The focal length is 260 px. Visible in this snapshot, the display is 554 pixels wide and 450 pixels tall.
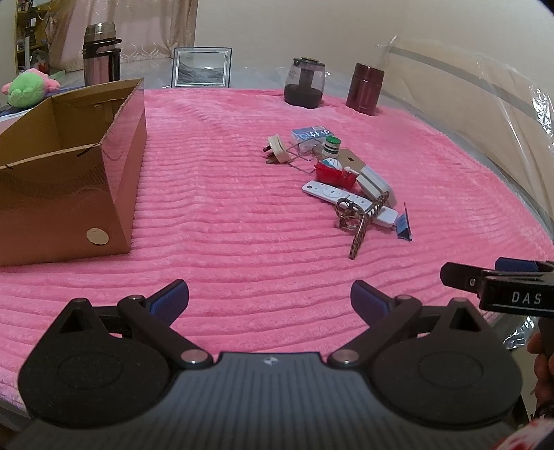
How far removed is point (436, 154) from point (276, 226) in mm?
622

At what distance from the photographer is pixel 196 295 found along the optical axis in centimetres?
22.4

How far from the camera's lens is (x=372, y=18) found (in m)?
1.228

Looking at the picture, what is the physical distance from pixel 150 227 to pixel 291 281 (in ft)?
0.571

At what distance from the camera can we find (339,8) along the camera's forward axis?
46.02 inches

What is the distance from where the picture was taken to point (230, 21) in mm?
1122

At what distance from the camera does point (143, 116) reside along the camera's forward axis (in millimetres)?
399

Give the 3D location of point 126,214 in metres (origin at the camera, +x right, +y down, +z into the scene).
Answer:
(-0.158, -0.004, 0.251)

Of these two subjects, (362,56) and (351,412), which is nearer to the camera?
(351,412)

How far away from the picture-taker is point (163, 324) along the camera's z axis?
74 mm

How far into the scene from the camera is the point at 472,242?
0.359m

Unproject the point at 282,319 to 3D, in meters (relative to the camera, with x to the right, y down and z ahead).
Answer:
(0.009, 0.090, 0.219)

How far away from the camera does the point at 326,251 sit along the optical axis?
0.296 metres

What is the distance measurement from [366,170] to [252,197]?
0.570 ft

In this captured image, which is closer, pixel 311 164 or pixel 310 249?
pixel 310 249

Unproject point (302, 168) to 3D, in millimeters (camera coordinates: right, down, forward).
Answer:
(53, -87, 439)

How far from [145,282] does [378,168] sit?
0.466 m

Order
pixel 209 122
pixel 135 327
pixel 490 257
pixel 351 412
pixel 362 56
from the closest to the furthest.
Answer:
pixel 351 412 → pixel 135 327 → pixel 490 257 → pixel 209 122 → pixel 362 56

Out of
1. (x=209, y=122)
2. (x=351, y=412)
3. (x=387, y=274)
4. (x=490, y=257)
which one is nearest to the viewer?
(x=351, y=412)

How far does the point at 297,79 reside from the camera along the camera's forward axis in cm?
72.7

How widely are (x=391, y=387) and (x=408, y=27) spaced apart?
1.954m

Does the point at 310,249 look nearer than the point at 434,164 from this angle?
Yes

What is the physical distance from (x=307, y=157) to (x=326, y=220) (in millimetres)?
175
